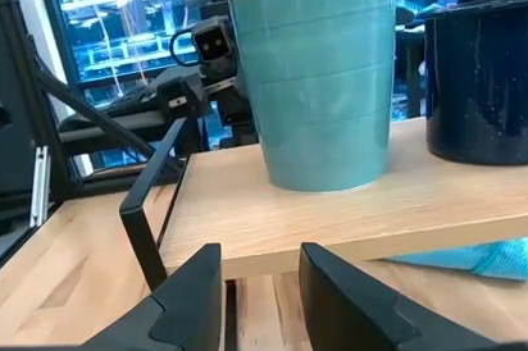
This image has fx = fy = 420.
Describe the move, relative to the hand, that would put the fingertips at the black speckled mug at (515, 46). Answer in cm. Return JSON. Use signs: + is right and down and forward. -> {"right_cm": 13.7, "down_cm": -5.0, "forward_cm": 12.7}
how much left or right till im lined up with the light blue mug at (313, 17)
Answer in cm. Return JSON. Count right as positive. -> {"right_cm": 3.2}
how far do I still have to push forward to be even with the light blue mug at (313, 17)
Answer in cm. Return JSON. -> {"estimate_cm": 12.5}
